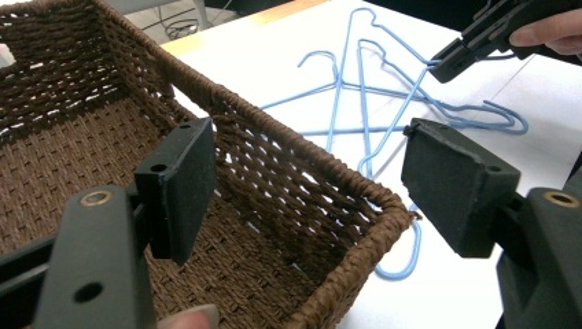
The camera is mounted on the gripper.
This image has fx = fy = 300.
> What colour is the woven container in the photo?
The woven container is brown.
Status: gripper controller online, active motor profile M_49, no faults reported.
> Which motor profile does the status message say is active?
The active motor profile is M_49.
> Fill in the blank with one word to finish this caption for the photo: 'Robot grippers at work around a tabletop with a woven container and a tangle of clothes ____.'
hangers
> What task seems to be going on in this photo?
Sorting items on a table
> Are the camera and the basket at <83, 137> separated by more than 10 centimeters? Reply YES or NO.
YES.
